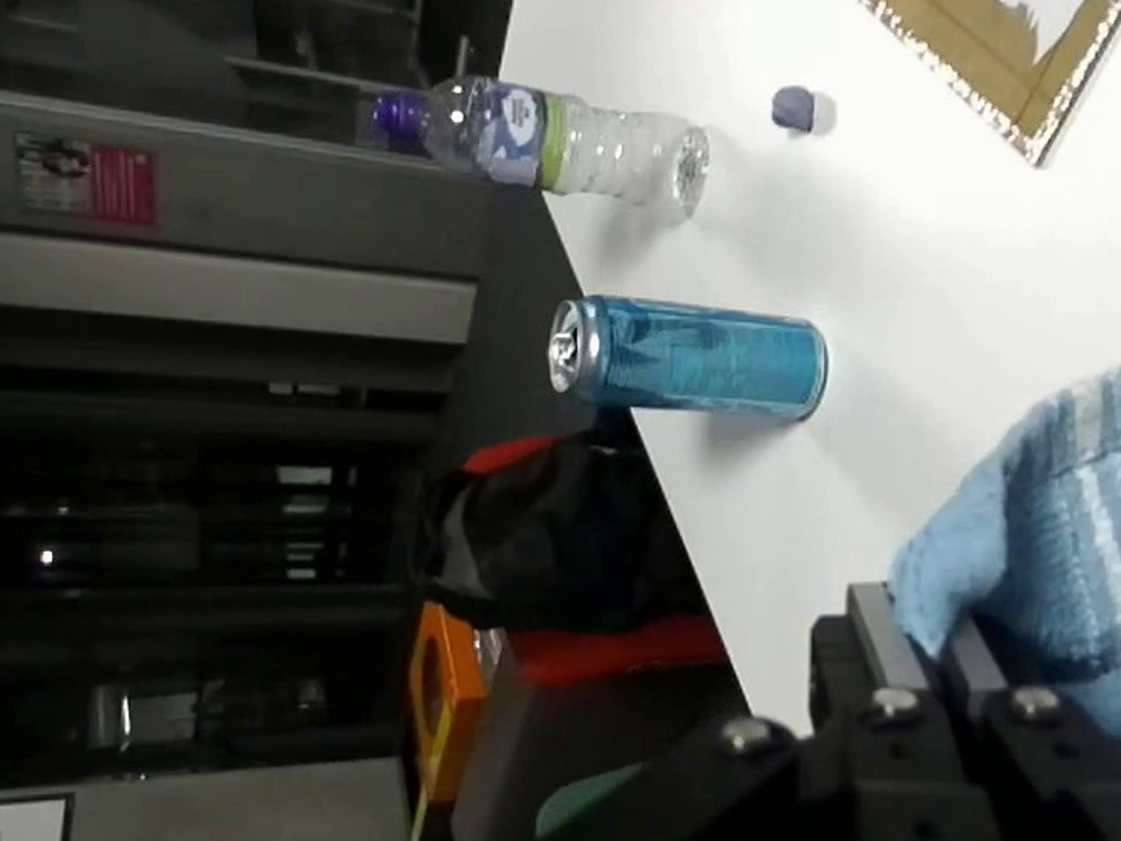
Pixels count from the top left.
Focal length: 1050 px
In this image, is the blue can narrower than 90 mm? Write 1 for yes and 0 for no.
1
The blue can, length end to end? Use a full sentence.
The length of the blue can is about 172 mm.
